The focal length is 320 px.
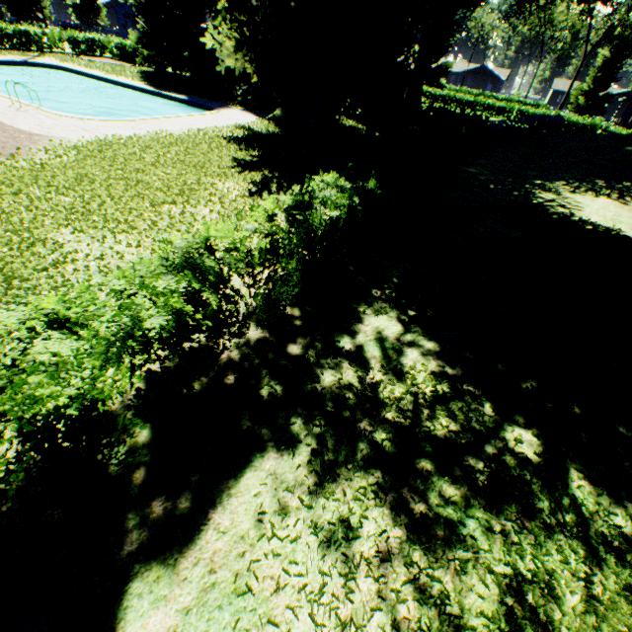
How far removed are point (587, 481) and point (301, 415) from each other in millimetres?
3537

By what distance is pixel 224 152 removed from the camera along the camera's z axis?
1371 centimetres

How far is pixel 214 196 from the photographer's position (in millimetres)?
10039

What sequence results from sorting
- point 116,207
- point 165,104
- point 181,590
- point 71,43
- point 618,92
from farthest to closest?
point 618,92, point 71,43, point 165,104, point 116,207, point 181,590

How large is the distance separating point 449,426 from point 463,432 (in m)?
0.18

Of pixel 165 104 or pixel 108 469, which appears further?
pixel 165 104

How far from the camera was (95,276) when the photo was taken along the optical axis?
20.4ft

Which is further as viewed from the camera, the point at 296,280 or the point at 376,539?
the point at 296,280

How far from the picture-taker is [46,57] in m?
29.5

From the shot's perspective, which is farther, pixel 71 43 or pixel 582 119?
pixel 582 119

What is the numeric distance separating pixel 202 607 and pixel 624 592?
378cm

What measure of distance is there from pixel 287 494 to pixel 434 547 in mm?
1578

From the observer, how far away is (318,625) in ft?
8.85

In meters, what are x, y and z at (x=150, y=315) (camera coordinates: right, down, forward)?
(-1.69, -0.01, 3.23)

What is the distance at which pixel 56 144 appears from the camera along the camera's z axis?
11703 millimetres

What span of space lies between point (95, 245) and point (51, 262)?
1010mm

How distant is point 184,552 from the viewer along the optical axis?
3043mm

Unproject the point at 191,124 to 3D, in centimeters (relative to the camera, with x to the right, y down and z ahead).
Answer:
(-669, -1023, 1692)

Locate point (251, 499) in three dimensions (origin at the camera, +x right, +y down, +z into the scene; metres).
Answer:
(-0.71, 2.01, 3.47)

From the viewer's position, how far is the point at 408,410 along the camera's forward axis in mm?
4566

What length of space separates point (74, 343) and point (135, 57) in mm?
46488

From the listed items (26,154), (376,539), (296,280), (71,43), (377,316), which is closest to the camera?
(376,539)

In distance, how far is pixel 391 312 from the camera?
21.3 ft
